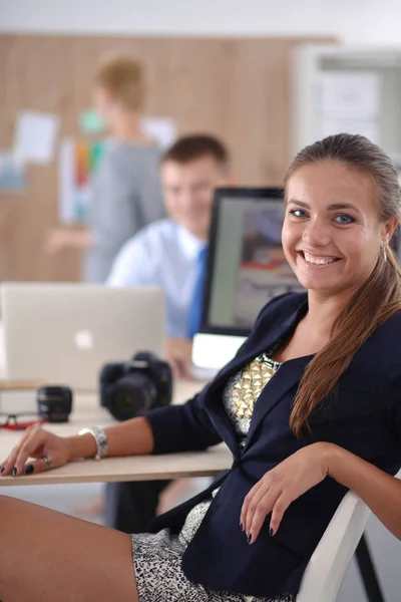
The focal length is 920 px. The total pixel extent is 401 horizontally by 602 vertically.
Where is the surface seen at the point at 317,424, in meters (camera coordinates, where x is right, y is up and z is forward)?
(0.17, -0.18, 1.34)

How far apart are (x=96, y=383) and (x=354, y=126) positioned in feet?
9.86

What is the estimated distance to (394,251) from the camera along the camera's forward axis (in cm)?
164

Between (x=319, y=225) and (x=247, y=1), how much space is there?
4026 millimetres

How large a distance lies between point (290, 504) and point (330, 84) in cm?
386

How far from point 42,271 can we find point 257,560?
3877 mm

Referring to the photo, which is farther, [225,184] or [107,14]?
[107,14]

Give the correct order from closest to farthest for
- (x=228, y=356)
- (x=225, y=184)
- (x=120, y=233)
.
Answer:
(x=228, y=356) < (x=225, y=184) < (x=120, y=233)

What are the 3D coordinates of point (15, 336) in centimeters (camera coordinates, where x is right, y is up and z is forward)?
(-46, -9, 227)

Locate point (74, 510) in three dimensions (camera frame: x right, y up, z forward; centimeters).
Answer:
(-48, -80, 352)

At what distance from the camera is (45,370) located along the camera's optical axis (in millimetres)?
2291

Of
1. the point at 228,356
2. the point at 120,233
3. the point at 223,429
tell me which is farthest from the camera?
the point at 120,233

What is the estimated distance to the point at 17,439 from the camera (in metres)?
1.76

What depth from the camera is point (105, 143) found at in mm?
4922

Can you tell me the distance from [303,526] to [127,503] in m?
1.00

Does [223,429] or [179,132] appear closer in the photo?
[223,429]

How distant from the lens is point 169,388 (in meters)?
2.05

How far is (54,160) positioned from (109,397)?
3.27 m

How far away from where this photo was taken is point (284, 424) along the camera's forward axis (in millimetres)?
1368

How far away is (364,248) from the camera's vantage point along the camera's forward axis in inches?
55.4

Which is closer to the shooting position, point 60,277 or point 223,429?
point 223,429

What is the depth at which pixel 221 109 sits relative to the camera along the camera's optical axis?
5059 millimetres

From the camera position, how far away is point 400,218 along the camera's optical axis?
4.80ft
